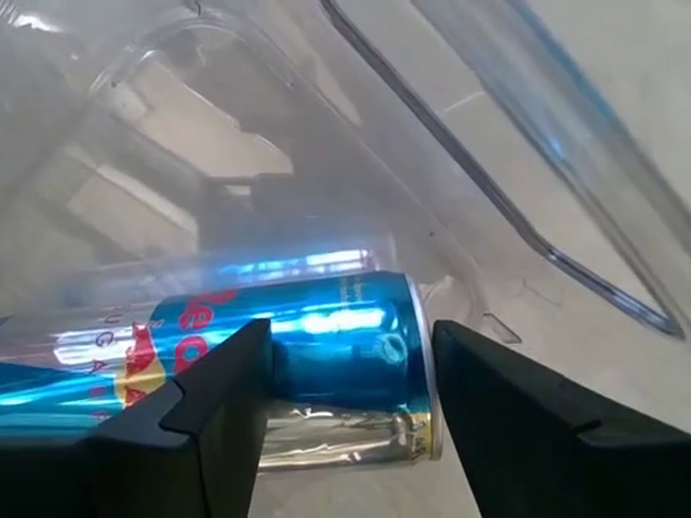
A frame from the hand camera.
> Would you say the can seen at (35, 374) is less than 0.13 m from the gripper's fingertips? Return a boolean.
True
